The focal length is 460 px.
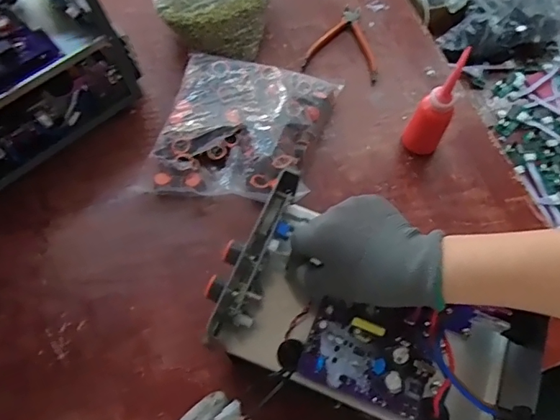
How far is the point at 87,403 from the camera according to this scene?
484mm

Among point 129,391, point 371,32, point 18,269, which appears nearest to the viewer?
point 129,391

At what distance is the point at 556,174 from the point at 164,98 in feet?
1.96

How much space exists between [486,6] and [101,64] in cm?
61.1

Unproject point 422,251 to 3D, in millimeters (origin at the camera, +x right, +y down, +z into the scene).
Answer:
(100, 29, 324)

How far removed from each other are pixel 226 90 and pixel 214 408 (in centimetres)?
41.4

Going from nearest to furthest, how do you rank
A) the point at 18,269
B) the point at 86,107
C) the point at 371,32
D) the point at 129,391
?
the point at 129,391 → the point at 18,269 → the point at 86,107 → the point at 371,32

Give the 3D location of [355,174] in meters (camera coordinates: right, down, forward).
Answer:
(0.099, -0.047, 0.605)

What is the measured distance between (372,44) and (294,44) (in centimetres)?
12.2

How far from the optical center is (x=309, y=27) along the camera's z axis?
0.69 metres

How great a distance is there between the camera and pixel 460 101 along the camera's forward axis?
649mm

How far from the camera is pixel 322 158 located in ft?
2.00

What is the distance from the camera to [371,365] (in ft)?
1.21

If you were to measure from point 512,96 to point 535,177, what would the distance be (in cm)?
16.1

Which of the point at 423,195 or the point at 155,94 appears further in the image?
the point at 155,94

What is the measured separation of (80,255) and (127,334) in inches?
4.45

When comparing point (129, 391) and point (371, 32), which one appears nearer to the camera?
point (129, 391)

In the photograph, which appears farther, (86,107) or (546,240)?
(86,107)

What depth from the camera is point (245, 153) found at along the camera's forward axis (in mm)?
548

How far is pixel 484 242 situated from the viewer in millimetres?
315

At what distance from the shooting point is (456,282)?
12.32 inches

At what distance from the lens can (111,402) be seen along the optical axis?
485 millimetres

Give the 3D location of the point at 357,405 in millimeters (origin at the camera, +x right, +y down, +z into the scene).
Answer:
(61, 155, 364)
